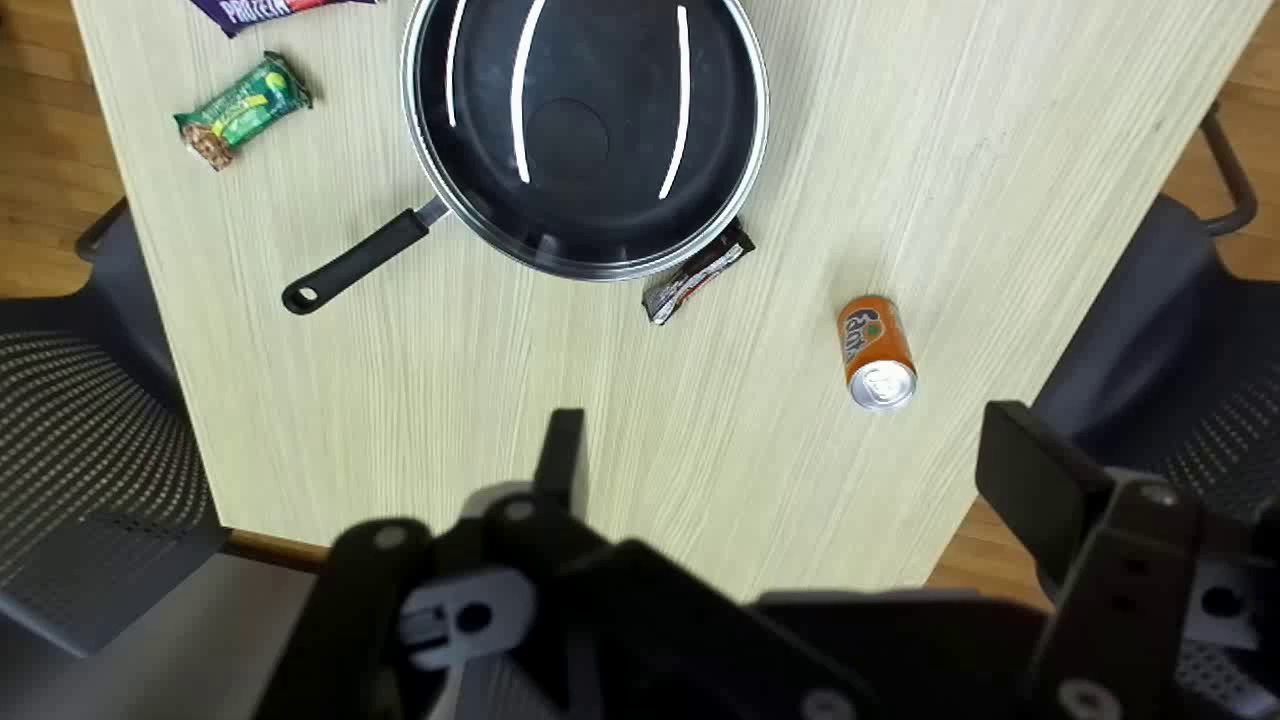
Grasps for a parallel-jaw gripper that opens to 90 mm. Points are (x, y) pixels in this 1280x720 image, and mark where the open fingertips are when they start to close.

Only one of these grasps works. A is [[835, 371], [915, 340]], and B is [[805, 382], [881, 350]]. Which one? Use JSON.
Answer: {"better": "A", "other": "finger_hits_object"}

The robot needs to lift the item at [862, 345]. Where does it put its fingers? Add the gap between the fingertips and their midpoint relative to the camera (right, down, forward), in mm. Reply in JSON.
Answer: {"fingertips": [[832, 371], [923, 354]], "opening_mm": 76, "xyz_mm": [198, 10, 628]}

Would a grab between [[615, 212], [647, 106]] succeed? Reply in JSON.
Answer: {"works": false, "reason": "misses"}

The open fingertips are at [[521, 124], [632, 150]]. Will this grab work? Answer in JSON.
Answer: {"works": true}

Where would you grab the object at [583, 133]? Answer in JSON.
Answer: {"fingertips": [[528, 131], [622, 159]]}

